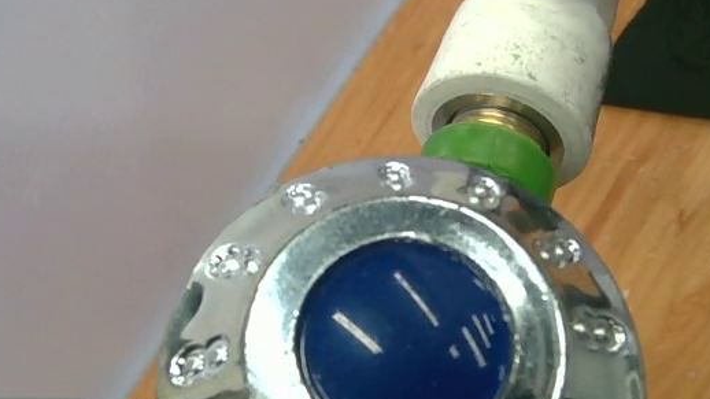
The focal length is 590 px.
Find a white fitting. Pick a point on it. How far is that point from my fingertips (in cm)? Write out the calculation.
Where the fingertips would meet: at (395, 313), depth ≈ 14.9 cm
White fitting: at (522, 54), depth ≈ 10.8 cm
Ahead = object depth - fingertip depth = 10.8 - 14.9 = -4.1 cm
Right of the fingertips ≈ 2.3 cm
Down from the fingertips ≈ -5.2 cm
Straight-line distance = √(ahead² + right² + down²) = √((-4.1)² + 2.3² + (-5.2)²) = 7.0 cm
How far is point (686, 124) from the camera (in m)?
0.51
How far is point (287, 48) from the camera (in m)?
0.78
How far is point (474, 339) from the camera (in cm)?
6.2
